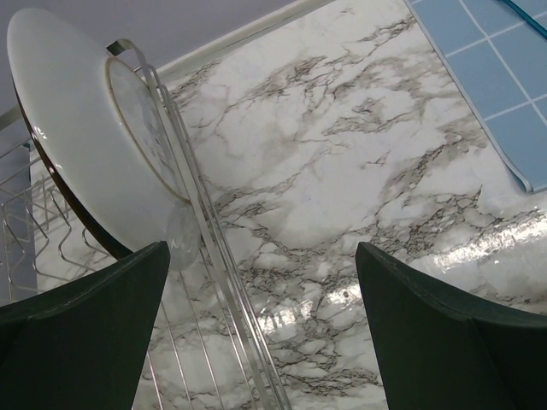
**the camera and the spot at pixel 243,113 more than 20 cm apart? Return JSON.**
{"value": true}

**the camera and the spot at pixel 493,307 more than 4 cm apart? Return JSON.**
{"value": true}

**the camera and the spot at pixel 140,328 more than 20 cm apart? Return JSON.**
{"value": false}

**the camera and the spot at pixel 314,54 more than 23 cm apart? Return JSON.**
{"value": true}

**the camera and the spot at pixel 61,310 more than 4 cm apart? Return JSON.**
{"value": true}

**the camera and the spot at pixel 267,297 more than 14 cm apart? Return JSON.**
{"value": true}

